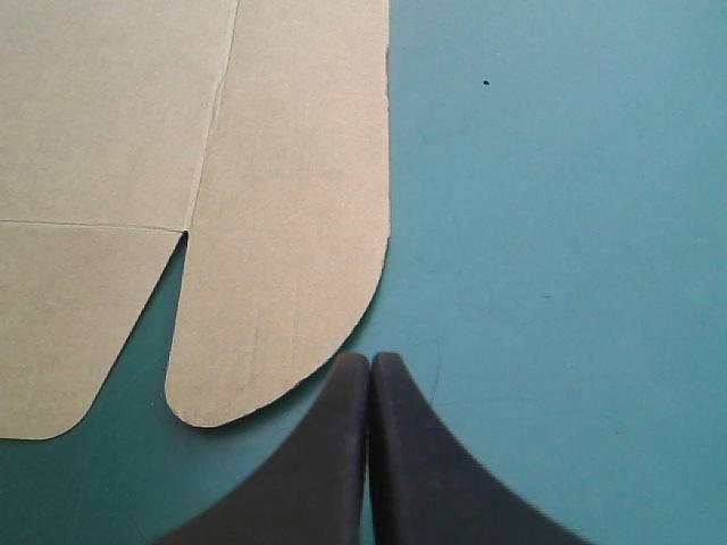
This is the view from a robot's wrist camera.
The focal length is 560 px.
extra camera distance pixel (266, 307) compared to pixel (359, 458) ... 175 millimeters
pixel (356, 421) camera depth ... 90 millimeters
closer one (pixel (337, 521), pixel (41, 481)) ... Pixel (337, 521)
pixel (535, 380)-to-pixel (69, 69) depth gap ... 83 millimeters
